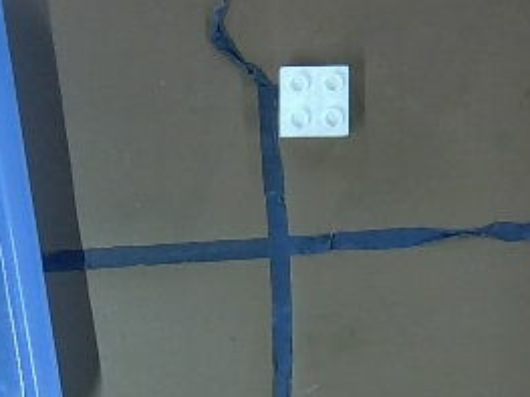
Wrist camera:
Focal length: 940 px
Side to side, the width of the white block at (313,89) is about 3.2 cm.
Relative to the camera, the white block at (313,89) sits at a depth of 43.1 cm.
